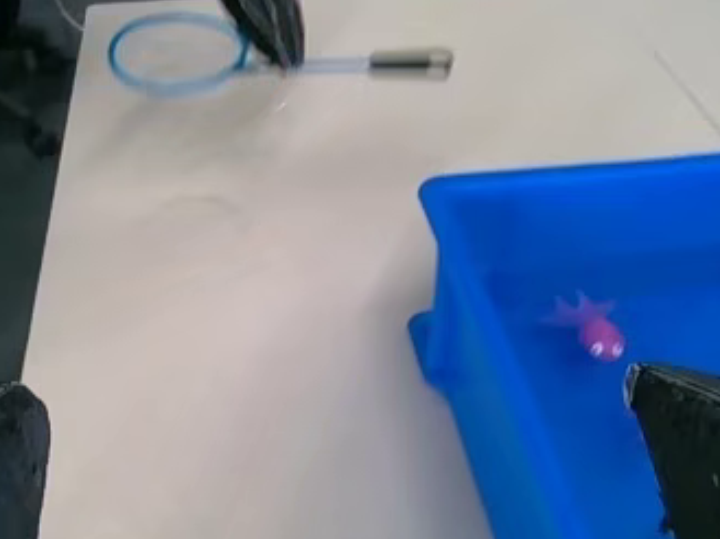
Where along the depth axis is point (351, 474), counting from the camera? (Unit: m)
0.319 metres
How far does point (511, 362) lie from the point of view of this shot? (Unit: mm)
257 millimetres
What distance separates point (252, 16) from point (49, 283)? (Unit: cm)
16.1 centimetres
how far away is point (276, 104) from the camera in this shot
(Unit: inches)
20.5 inches
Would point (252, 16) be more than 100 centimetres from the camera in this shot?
no
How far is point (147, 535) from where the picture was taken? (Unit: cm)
29.6 centimetres
